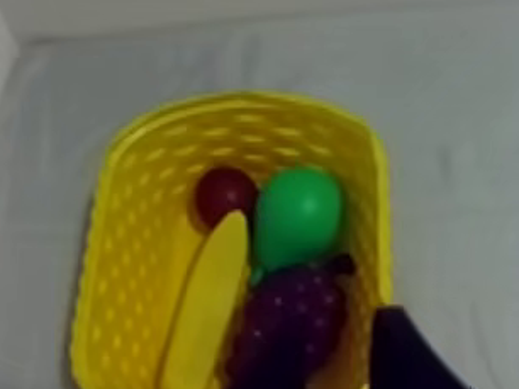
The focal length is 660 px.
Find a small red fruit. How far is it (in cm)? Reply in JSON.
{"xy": [224, 191], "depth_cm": 48.2}
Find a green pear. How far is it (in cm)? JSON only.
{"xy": [297, 213], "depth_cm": 45.1}
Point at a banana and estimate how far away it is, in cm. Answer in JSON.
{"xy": [204, 318], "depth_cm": 43.9}
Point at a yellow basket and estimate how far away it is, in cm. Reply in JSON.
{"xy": [129, 238], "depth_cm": 43.3}
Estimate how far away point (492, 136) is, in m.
0.542
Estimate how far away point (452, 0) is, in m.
0.615
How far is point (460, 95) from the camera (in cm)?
56.7
